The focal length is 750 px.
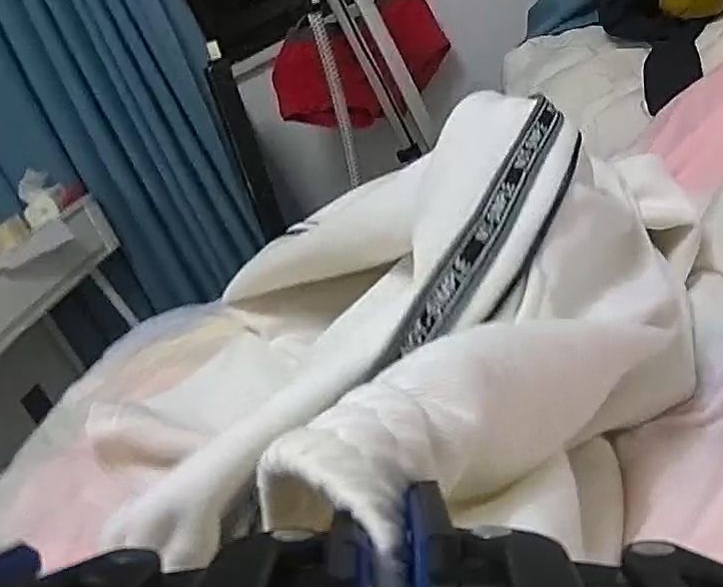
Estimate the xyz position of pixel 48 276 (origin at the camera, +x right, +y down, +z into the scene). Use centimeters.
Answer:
(-82.5, -5.0, 184.3)

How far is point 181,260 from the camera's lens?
216.1 cm

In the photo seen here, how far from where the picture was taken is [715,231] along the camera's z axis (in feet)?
1.48

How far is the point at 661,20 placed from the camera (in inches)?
43.40

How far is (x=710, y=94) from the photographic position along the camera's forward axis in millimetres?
571

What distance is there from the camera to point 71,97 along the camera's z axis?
1979 millimetres

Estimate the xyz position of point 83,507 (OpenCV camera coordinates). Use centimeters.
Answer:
(-22.0, 16.6, 54.0)

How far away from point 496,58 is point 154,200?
3.424 feet

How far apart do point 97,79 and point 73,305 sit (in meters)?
0.75

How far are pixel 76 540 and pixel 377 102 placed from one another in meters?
1.26

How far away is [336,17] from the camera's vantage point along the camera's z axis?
1.45 m

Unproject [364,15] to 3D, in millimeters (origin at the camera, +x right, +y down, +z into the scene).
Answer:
(3, -544, 1385)

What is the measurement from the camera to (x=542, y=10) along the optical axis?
1388mm

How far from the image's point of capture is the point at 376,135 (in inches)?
65.48

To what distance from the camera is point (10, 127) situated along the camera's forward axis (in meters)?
2.09
